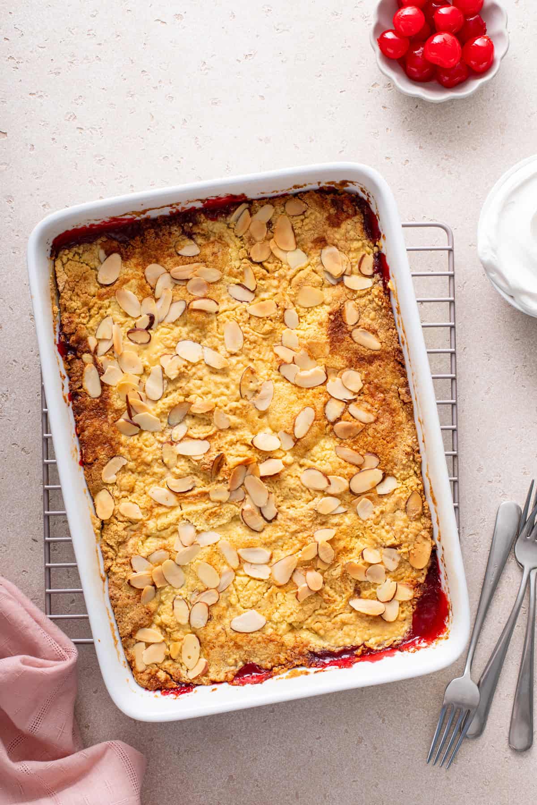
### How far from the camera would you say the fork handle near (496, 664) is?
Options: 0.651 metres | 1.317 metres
0.651 metres

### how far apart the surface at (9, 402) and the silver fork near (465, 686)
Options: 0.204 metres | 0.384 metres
0.384 metres

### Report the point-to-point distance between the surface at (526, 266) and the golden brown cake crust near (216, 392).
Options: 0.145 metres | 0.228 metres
0.228 metres

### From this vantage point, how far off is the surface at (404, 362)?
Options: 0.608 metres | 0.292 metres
0.608 metres

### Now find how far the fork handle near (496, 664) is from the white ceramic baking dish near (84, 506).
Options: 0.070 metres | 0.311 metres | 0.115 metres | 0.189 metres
0.311 metres

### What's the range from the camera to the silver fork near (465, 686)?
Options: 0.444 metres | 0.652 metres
0.652 metres

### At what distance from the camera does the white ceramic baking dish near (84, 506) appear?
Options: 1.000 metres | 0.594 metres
0.594 metres

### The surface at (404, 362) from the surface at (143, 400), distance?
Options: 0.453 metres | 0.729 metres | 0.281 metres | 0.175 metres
0.175 metres

